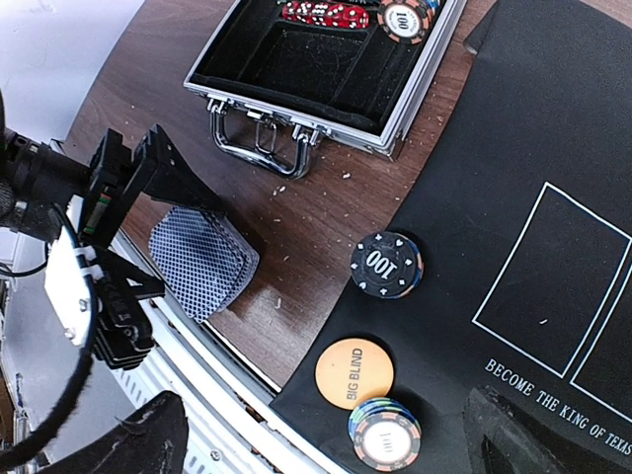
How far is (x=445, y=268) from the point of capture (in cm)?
19.1

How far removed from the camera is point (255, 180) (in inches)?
10.23

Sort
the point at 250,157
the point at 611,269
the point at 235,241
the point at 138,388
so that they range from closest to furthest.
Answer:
the point at 611,269 → the point at 235,241 → the point at 250,157 → the point at 138,388

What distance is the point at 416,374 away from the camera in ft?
0.614

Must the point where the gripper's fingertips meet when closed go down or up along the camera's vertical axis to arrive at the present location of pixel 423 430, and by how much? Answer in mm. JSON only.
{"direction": "down", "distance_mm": 67}

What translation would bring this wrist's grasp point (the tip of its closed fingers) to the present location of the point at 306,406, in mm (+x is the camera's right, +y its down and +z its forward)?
(-11, 59, 111)

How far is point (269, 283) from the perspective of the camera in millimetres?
241

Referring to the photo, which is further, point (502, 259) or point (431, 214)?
point (431, 214)

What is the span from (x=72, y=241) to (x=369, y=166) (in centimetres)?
18.8

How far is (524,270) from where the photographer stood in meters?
0.171

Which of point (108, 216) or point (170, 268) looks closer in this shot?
point (108, 216)

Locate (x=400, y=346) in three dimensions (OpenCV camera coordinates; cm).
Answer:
(4.8, 6.8, 19.4)

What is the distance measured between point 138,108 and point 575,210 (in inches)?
17.66

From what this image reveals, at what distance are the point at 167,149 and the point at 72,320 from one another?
0.390 ft

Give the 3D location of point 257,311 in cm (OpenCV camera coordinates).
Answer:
(-4.7, 5.7, 24.2)

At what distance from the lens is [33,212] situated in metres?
0.144

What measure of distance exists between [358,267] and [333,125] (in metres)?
0.088

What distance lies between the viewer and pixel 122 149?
0.184 metres

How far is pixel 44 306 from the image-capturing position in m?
0.400

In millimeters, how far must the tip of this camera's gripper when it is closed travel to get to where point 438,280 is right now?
124

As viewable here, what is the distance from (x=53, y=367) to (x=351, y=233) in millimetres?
499

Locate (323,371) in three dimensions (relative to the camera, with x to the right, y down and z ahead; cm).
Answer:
(0.1, 8.6, 19.9)

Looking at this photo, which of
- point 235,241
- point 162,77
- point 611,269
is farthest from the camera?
point 162,77

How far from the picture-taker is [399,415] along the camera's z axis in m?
0.168

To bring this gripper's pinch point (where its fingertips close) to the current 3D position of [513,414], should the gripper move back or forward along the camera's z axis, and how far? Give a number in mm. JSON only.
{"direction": "back", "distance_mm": 24}

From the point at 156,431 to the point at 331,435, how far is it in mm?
156

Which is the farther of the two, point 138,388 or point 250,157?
point 138,388
